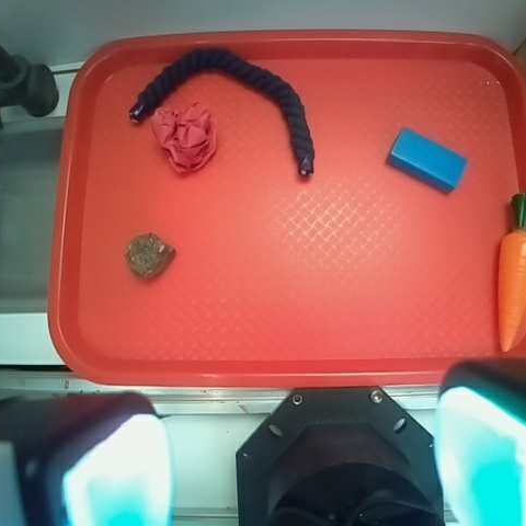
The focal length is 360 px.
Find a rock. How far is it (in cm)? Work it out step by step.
Position in the image: (149, 254)
Opposite edges: (133, 273), (160, 238)
Apparent size = sqrt((160 - 133)^2 + (273 - 238)^2) = 44 px
Real size ≈ 3.3 cm
Depth = focal length * real size / apparent size = 360 * 3.3 / 44 = 27.0 cm
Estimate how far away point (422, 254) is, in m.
0.298
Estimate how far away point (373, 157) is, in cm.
30.9
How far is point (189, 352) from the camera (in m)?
0.287
